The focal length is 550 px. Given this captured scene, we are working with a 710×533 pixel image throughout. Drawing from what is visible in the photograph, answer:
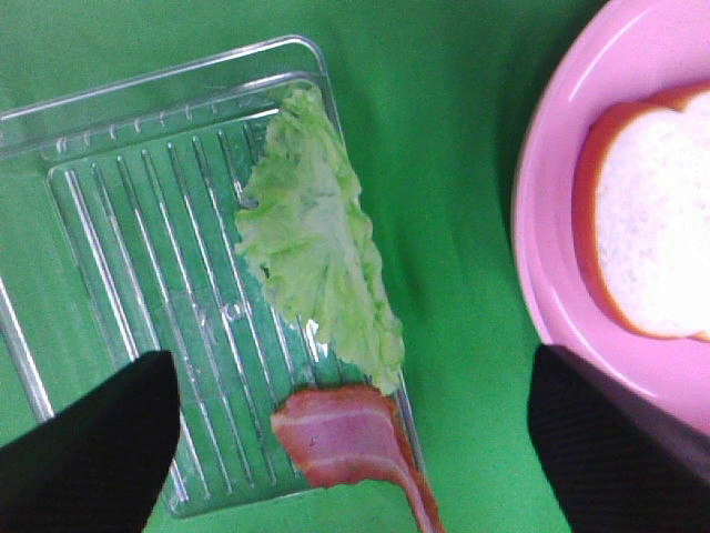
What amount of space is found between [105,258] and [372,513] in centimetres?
17.2

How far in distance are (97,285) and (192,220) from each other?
0.05m

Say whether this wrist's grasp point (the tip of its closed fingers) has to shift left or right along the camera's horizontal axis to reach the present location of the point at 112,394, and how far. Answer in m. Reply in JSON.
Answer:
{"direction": "left", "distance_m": 0.041}

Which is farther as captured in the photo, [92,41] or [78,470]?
[92,41]

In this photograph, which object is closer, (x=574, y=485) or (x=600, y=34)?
(x=574, y=485)

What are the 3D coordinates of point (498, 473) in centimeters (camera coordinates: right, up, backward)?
(6.9, -10.9, -26.1)

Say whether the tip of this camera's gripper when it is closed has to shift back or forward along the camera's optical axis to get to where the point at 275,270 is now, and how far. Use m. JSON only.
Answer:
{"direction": "forward", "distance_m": 0.115}

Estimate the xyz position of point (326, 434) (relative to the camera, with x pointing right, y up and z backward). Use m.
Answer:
(-0.012, -0.088, -0.250)

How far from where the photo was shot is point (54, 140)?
229 millimetres

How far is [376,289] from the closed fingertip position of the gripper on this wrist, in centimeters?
8.2

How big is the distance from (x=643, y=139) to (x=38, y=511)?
0.21 meters

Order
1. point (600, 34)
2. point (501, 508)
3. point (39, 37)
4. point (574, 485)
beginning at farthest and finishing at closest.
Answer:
1. point (501, 508)
2. point (39, 37)
3. point (600, 34)
4. point (574, 485)

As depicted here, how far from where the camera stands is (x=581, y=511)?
0.327 feet

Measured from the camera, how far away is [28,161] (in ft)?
0.76

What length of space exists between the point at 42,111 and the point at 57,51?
25mm

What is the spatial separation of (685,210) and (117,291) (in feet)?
0.77

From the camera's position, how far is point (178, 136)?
228mm

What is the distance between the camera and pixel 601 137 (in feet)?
0.70

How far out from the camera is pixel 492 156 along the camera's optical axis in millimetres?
230

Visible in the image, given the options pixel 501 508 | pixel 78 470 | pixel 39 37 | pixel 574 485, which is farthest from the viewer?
pixel 501 508

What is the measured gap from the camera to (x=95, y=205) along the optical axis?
0.23m

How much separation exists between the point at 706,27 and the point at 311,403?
0.728 ft

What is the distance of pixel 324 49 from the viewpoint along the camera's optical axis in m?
0.22

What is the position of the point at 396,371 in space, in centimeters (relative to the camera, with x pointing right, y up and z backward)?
(1.6, -4.8, -20.4)

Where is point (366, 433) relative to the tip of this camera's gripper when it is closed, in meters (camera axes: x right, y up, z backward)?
(0.006, -0.056, -0.131)

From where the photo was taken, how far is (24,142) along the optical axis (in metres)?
0.23
